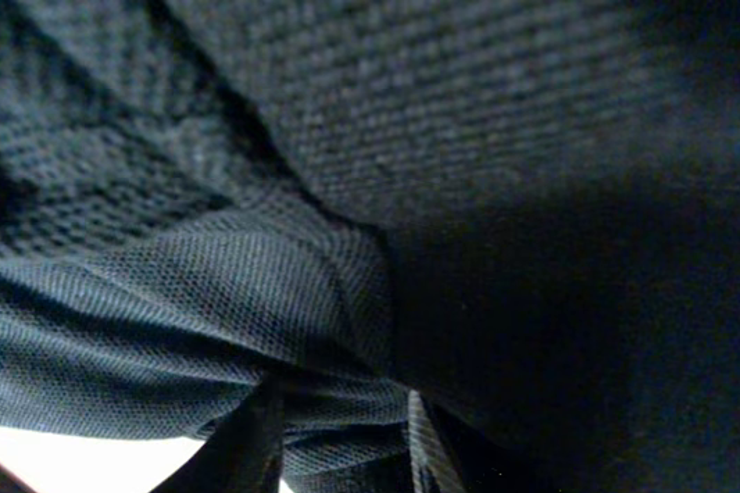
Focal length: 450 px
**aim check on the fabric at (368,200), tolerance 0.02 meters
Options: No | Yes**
No

